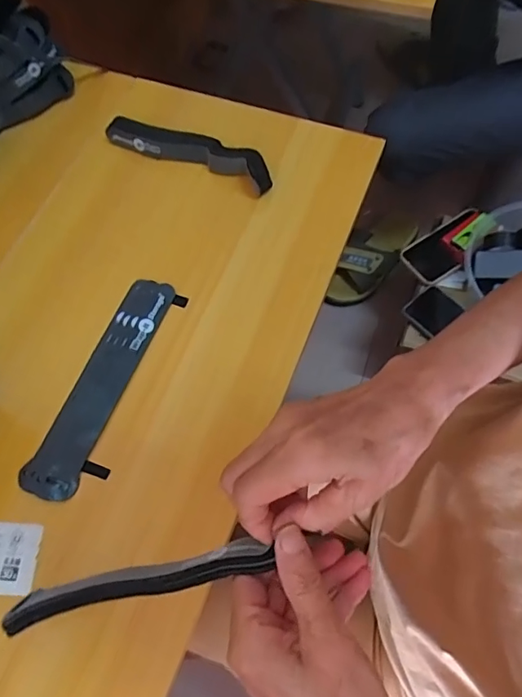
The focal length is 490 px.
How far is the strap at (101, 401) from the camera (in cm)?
41.3
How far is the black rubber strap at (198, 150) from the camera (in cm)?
50.6
